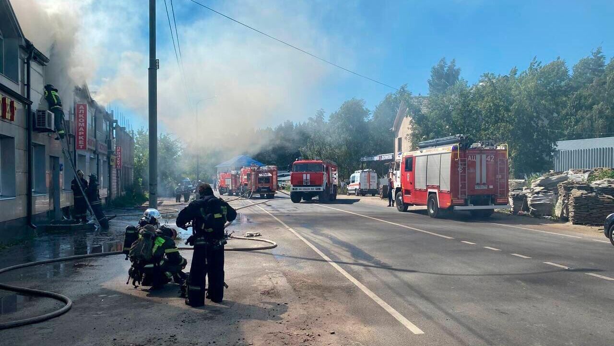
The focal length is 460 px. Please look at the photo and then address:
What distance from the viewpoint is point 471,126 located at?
32.0 metres

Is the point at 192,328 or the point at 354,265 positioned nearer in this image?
the point at 192,328

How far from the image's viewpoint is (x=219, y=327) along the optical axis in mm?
5012

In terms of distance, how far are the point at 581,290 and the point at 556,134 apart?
2888 cm

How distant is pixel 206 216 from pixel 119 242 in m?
7.03

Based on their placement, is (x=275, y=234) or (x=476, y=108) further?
(x=476, y=108)

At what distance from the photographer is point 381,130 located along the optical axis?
58.0 meters

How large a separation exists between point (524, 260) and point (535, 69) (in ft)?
91.5

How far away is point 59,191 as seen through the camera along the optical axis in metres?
14.9

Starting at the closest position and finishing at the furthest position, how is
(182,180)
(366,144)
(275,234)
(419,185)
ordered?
(275,234)
(419,185)
(182,180)
(366,144)

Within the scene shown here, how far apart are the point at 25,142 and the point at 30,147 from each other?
0.33m

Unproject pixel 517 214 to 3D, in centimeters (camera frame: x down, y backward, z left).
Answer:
(186, -2059, -942)

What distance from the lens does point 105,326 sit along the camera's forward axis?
509 cm

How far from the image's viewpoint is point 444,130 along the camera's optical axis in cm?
3506

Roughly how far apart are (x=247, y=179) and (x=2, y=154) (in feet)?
101

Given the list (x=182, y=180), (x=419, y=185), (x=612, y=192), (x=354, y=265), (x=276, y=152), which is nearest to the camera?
(x=354, y=265)

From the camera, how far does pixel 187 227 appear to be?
6.31 meters

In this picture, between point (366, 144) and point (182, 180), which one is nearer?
point (182, 180)

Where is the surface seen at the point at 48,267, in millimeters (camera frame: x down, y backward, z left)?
(1759, -8586, 4821)

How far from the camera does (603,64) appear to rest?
64.4 meters

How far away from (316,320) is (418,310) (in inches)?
52.2

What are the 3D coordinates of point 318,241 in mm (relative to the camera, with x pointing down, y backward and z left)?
(1773, -11930, -292)

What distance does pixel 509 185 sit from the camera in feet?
78.6
